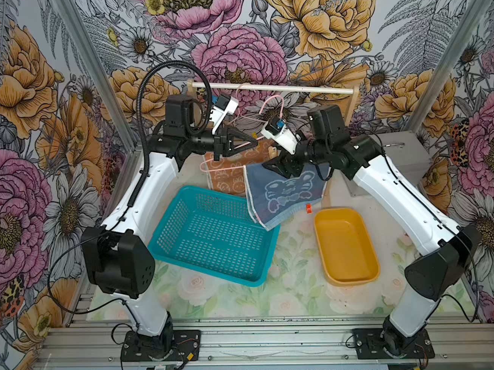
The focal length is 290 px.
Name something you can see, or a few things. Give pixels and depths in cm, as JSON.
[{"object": "yellow plastic tray", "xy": [347, 249], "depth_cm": 92.3}]
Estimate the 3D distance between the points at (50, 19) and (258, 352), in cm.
105.9
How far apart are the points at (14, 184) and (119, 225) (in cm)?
40.1
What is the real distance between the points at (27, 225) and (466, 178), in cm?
126.1
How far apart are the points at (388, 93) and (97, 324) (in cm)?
123.0
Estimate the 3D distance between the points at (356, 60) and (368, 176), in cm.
62.2
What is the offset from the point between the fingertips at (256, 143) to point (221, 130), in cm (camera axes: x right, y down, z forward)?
-8.1, -2.6, -3.5
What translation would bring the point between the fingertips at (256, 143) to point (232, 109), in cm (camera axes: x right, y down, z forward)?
-5.3, -7.2, -4.9
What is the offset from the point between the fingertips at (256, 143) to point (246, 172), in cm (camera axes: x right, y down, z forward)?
-2.7, 7.2, 7.6
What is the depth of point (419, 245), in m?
0.481
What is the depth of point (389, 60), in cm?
99.2
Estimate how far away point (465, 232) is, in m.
0.458
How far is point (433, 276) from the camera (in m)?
0.464
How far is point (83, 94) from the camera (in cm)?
93.9
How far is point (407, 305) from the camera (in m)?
0.594
